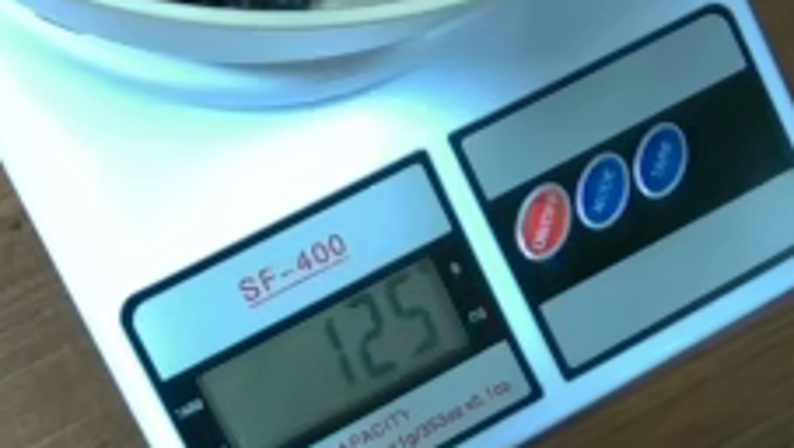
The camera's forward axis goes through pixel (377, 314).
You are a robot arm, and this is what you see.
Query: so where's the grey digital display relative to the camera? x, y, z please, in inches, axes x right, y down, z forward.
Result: (0.0, 0.2, 8.9)
